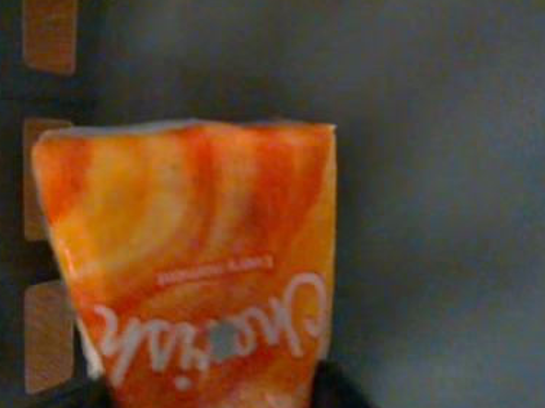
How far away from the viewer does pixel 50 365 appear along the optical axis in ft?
0.355

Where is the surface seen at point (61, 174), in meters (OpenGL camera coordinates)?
(-0.032, 0.004, -0.068)

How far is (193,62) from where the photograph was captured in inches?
4.49

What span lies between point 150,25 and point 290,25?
0.122 ft

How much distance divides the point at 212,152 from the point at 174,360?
34 mm

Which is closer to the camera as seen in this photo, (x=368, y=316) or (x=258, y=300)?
(x=258, y=300)

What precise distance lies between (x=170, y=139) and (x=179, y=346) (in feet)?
0.107

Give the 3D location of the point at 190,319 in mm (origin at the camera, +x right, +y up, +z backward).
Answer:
(-13, -18, -73)

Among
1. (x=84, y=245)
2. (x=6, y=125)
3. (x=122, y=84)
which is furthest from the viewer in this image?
(x=122, y=84)

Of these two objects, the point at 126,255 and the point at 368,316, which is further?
the point at 368,316

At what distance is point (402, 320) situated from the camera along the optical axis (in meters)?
0.105

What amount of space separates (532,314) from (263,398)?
0.184ft

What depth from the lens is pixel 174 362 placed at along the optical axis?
72mm

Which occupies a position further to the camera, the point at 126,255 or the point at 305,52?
the point at 305,52

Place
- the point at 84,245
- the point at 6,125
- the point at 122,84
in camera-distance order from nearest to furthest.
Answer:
the point at 84,245 → the point at 6,125 → the point at 122,84

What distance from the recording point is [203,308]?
7.4 centimetres

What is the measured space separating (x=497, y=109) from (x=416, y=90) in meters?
0.015

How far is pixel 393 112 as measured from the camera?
10.0cm

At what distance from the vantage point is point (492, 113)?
0.307ft

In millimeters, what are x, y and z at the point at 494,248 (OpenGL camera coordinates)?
(44, -9, -97)

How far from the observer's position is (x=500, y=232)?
0.317 feet

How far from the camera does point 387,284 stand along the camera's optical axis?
0.342 feet

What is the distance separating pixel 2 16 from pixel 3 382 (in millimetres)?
79
